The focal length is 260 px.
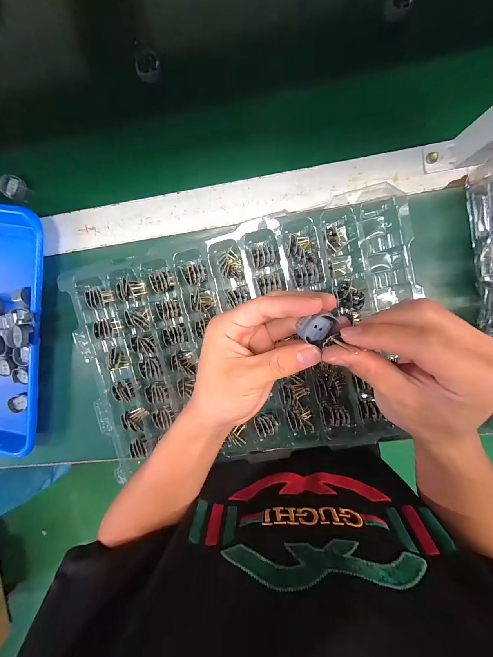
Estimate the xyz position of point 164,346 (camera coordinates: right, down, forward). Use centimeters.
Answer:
(-10.3, 2.2, 33.1)

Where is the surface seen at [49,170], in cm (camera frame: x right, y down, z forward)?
(-29.3, -23.4, 38.9)

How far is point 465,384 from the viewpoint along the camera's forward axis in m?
0.139

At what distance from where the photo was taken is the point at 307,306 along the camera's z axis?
17.0 cm

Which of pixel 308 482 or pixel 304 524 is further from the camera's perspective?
pixel 308 482

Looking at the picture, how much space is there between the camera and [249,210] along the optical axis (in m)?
0.319

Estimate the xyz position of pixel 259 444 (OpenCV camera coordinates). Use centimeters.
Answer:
(1.6, 14.5, 32.8)

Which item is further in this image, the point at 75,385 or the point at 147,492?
the point at 75,385

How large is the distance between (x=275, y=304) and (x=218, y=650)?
28.2cm

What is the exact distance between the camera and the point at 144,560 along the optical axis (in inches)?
9.06

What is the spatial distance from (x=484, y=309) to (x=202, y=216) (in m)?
0.339

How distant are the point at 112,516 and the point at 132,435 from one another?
96mm

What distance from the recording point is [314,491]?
28.9cm

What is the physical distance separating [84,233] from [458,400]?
420 mm

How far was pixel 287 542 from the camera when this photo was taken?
228 mm

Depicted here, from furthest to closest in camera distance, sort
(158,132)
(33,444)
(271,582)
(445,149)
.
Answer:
(158,132) > (33,444) > (445,149) > (271,582)

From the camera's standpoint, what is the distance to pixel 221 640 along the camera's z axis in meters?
0.216

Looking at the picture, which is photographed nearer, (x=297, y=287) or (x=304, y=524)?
(x=304, y=524)

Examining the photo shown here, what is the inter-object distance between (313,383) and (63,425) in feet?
1.200

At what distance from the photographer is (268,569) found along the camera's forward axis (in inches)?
8.11

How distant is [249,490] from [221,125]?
637 mm

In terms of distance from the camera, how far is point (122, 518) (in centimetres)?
27.4

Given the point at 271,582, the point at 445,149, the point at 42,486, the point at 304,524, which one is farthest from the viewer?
the point at 42,486
